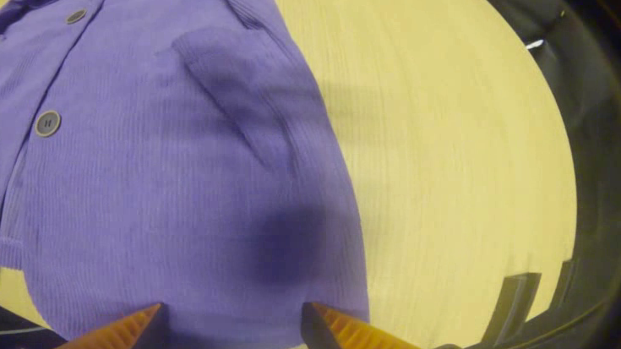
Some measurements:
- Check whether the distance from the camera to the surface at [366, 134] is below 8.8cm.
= nope
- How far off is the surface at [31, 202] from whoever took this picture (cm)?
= 9.1
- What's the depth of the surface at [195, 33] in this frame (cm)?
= 14.7
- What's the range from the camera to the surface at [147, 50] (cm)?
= 13.7
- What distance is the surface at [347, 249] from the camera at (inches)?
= 5.3
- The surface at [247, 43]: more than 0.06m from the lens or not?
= yep
